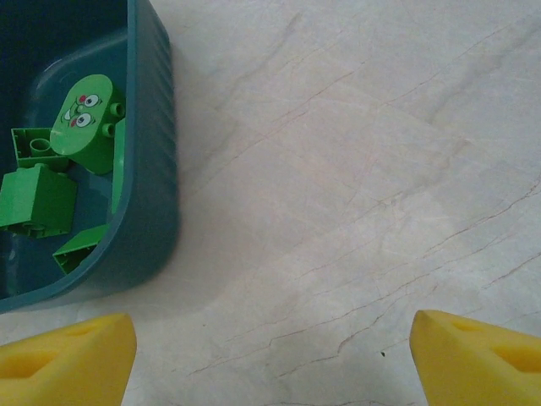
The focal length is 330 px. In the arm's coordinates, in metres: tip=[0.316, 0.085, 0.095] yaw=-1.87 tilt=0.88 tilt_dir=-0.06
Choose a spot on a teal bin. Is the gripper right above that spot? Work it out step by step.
Teal bin: pixel (57, 42)
Spot straight below the gripper: (317, 333)
Offset right in the image ~ -0.202 m
Offset up in the image ~ 0.231 m
Image right, in the arm's axes = (cos(yaw), sin(yaw)) = (cos(-1.87), sin(-1.87)) = (-0.295, -0.956)
Image up, in the arm's axes = (-sin(yaw), cos(yaw)) = (0.956, -0.295)
Move = offset right * image right + offset up * image up = -0.202 * (-0.295, -0.956) + 0.231 * (0.956, -0.295) = (0.280, 0.125) m
New position = tip + move = (0.316, 0.085) + (0.280, 0.125) = (0.596, 0.210) m
Length of the move = sqrt(0.280**2 + 0.125**2) = 0.307 m
Lined up (within 0.02 m)? 0.307 >= 0.02, so no
